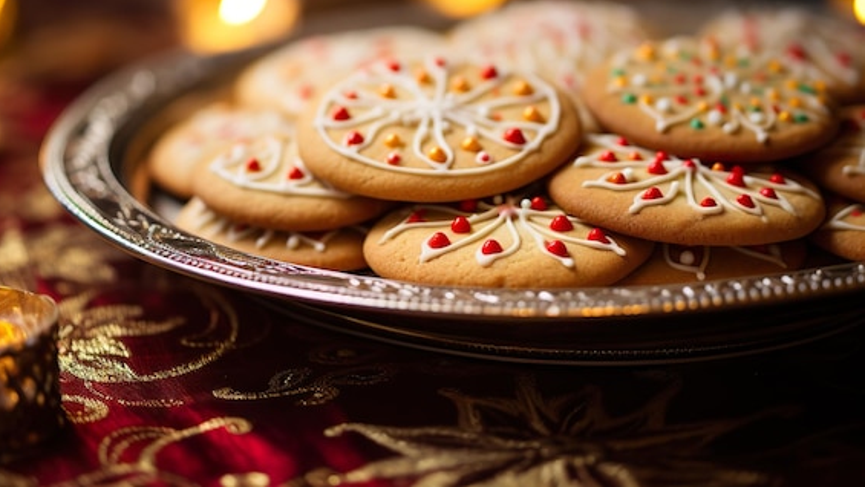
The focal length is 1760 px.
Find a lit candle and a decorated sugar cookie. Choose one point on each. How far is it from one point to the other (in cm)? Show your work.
Lit candle: pixel (236, 9), depth ≈ 74.3 cm
Decorated sugar cookie: pixel (499, 244), depth ≈ 44.5 cm
Difference across the image ≈ 12.6 cm
Depth difference = 74.3 - 44.5 = 29.8 cm
Straight-line distance = √(difference across the image² + depth difference²) = √(12.6² + 29.8²) = 32.4 cm
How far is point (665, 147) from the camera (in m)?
0.476
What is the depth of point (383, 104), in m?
0.497
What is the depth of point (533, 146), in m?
0.472
